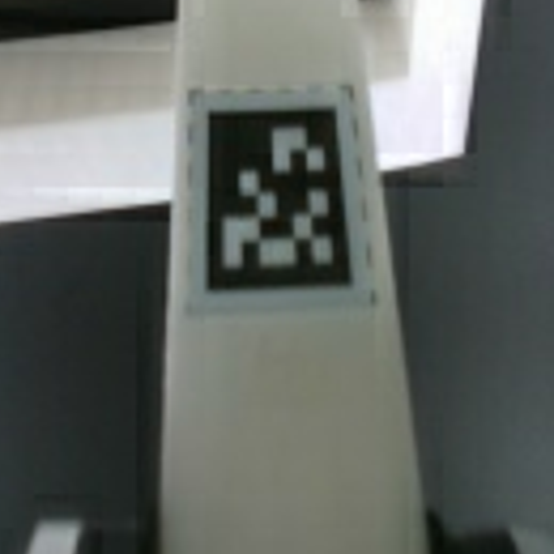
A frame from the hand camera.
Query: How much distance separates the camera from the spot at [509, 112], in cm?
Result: 25.7 cm.
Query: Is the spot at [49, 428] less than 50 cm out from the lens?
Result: Yes.
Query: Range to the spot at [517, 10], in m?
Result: 0.241 m.
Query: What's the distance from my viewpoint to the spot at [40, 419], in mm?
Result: 297 mm.
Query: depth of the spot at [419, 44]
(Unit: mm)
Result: 207 mm.
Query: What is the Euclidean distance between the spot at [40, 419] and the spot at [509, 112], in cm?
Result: 20.9 cm.
